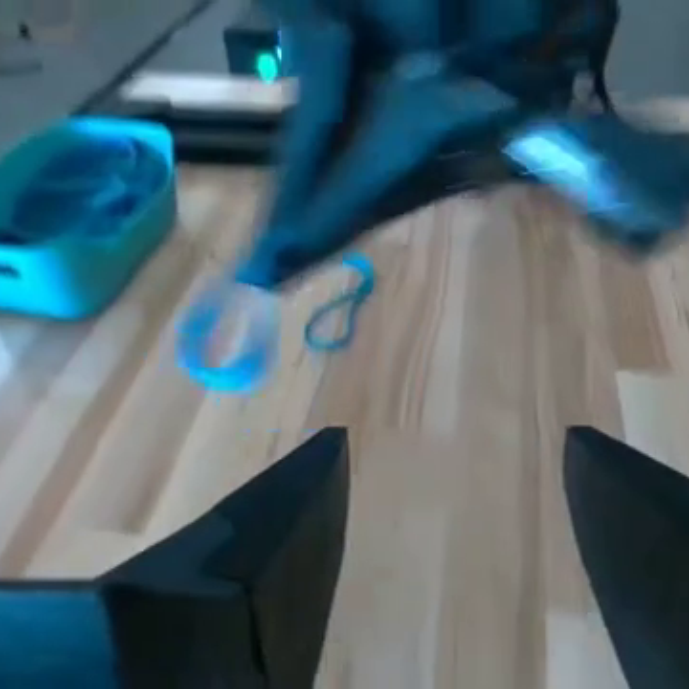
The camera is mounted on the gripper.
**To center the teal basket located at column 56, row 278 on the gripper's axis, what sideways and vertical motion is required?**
20.9 centimeters to the left, 2.5 centimeters down

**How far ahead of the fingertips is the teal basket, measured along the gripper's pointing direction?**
about 24.2 centimeters

